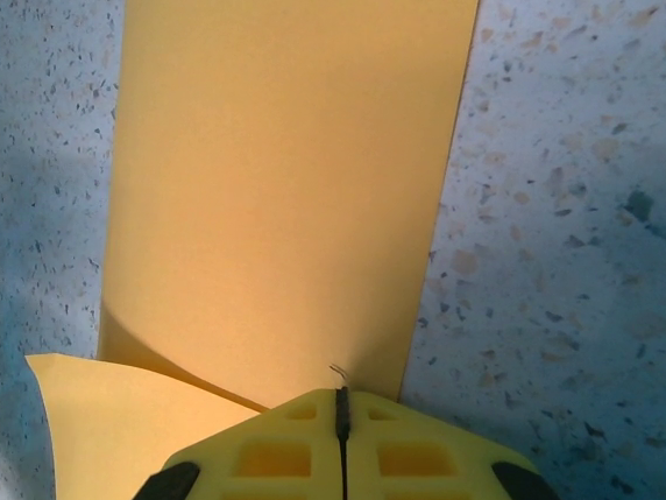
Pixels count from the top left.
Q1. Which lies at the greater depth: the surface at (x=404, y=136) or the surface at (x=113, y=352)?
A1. the surface at (x=113, y=352)

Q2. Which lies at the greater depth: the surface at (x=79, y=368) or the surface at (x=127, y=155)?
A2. the surface at (x=79, y=368)

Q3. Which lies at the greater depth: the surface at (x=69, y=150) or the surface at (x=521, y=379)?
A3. the surface at (x=69, y=150)

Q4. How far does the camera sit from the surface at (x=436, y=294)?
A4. 8.3cm

